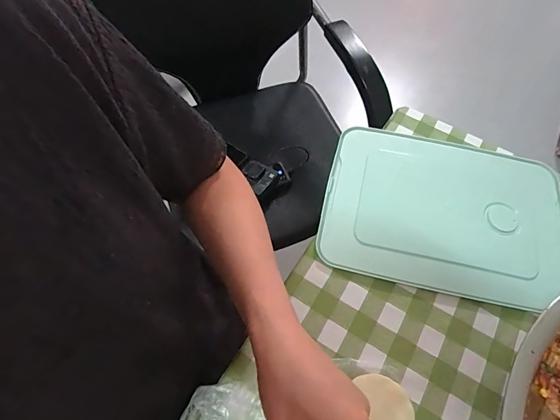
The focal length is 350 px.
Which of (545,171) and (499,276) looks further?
(545,171)

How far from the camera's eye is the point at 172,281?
0.342 metres

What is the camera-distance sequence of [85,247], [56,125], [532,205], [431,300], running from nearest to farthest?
[56,125]
[85,247]
[431,300]
[532,205]

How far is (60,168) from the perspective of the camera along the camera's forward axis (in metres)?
0.223

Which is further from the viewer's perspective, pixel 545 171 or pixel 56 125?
pixel 545 171

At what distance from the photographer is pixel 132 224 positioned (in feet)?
0.906

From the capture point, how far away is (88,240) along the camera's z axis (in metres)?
0.245

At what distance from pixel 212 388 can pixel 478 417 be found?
26.2 centimetres

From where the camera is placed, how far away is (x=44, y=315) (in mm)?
230

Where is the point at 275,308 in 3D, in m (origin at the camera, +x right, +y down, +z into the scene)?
(-0.002, 0.077, 0.274)

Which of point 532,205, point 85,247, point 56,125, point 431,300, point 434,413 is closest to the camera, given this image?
point 56,125

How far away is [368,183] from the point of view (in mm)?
453

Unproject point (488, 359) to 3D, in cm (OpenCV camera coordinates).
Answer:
(22.3, 16.0, 35.1)

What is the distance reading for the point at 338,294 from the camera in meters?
0.391

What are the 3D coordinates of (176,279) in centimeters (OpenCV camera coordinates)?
(-9.8, 6.7, 35.1)

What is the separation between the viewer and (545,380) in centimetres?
32.6

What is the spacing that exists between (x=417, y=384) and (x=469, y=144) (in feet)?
1.111

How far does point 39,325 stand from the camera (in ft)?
0.753

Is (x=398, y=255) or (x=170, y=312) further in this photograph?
(x=398, y=255)

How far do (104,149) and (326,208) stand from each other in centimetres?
26.9

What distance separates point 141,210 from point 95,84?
0.094 metres

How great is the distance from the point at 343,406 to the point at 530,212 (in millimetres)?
365

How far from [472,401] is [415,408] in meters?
0.061
